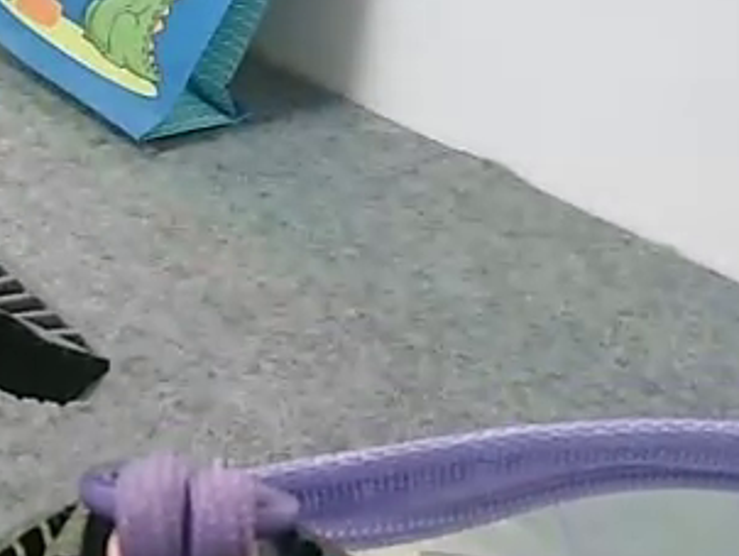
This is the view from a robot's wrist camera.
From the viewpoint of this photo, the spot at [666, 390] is 19.1 in away.
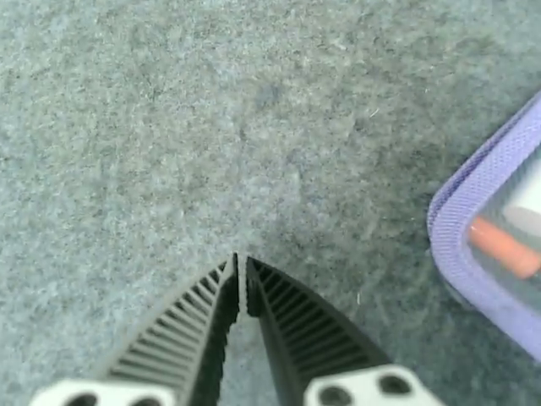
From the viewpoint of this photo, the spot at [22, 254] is 6.6 in away.
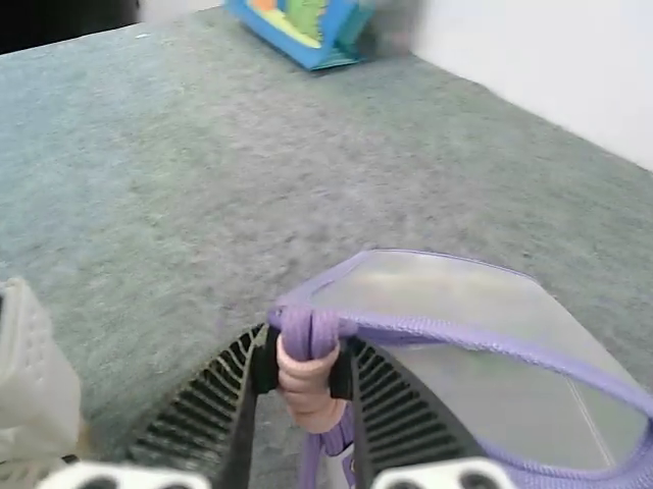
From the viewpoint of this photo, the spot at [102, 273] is 12.6 in away.
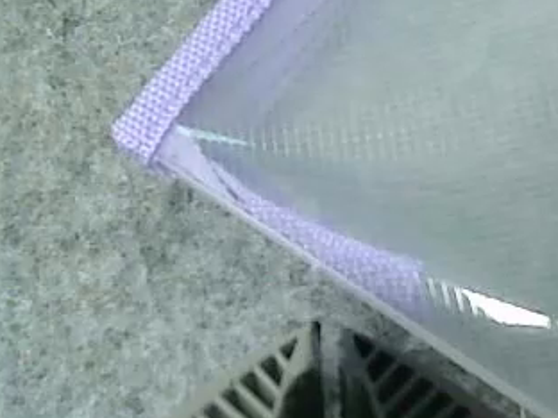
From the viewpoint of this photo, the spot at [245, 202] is 6.6 in away.
